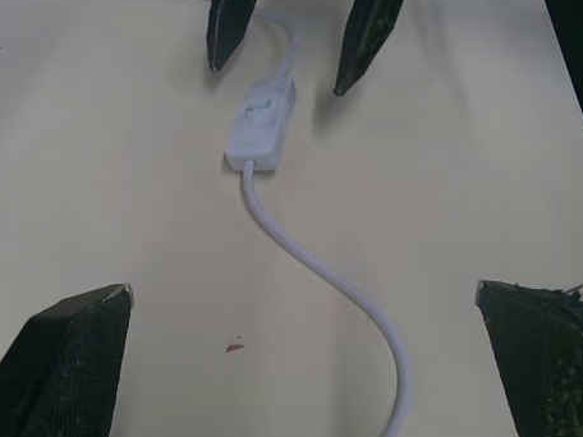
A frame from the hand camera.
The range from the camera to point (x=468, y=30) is 34 centimetres.
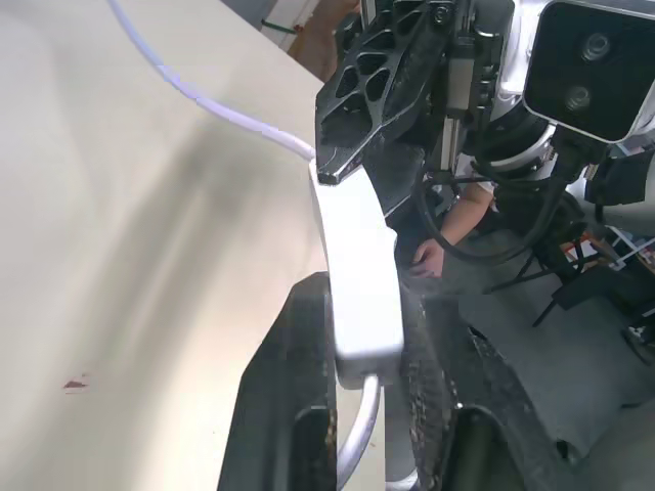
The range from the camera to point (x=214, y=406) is 19 centimetres.
